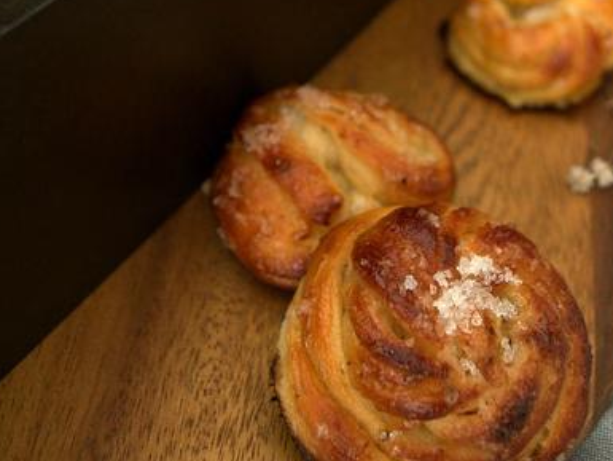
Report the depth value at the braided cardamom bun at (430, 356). 384mm.
